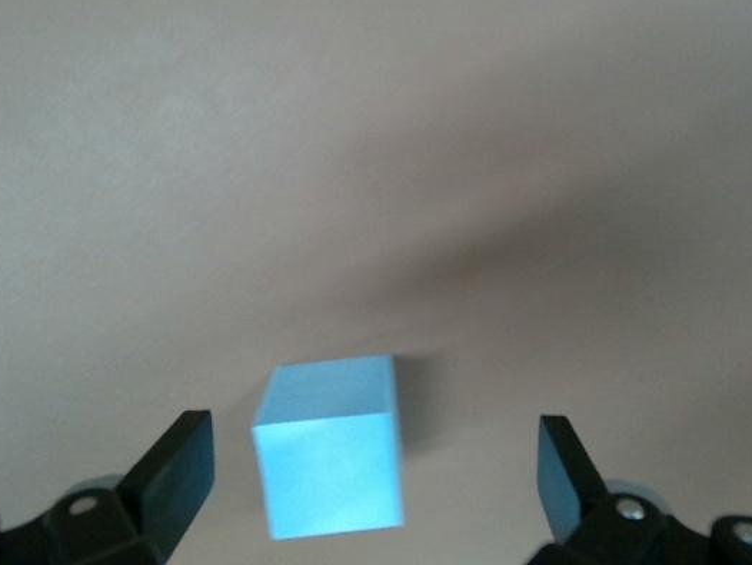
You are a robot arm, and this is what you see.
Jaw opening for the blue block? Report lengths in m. About 0.061 m
